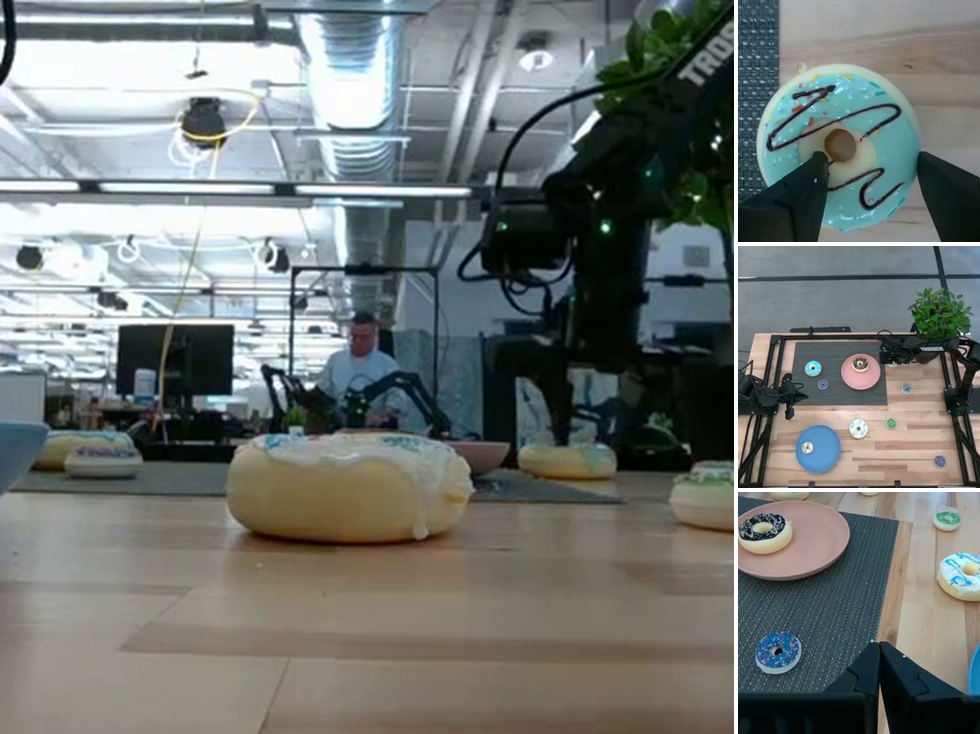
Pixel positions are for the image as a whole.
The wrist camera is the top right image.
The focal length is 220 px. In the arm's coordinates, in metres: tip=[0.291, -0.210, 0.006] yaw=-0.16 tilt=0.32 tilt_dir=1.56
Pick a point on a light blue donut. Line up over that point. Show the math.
Light blue donut: at (837, 145)
Spot straight below the gripper: (873, 159)
Offset right in the picture: about -0.017 m
Offset up in the picture: about 0.007 m
Picture right, in the arm's axes = (cos(yaw), sin(yaw)) = (cos(-0.16), sin(-0.16)) = (0.987, -0.159)
Picture up, in the arm's axes = (-sin(yaw), cos(yaw)) = (0.159, 0.987)
Move = offset right * picture right + offset up * picture up = -0.017 * (0.987, -0.159) + 0.007 * (0.159, 0.987) = (-0.016, 0.010) m
Target = tip + move = (0.291, -0.210) + (-0.016, 0.010) = (0.275, -0.200) m
Distance to move = sqrt((-0.016)^2 + 0.010^2) = 0.019 m
Lined up before the move (within 0.02 m)? 0.019 < 0.02, so yes
